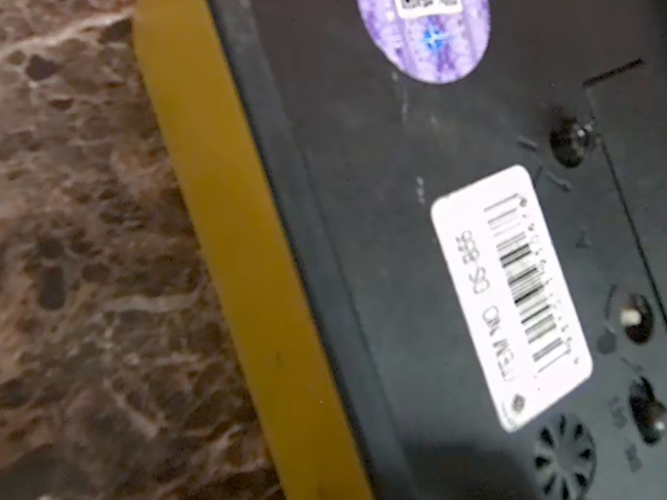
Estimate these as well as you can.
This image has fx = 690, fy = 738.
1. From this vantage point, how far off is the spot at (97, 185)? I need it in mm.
114 millimeters.
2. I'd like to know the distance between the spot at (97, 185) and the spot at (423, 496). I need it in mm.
65 millimeters.
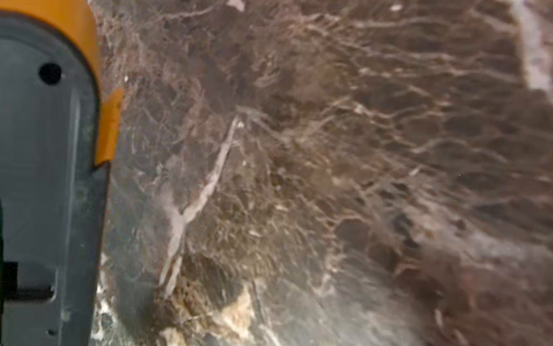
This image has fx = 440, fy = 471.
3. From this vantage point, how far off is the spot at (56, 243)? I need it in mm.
102 millimeters.
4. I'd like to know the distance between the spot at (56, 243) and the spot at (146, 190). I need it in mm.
80 millimeters.
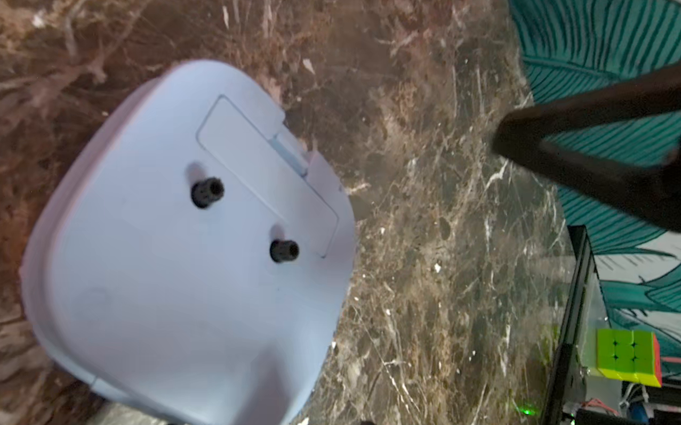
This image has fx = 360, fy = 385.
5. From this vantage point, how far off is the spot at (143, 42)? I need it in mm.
122 millimeters.
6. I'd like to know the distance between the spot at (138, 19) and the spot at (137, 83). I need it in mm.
23 millimeters.
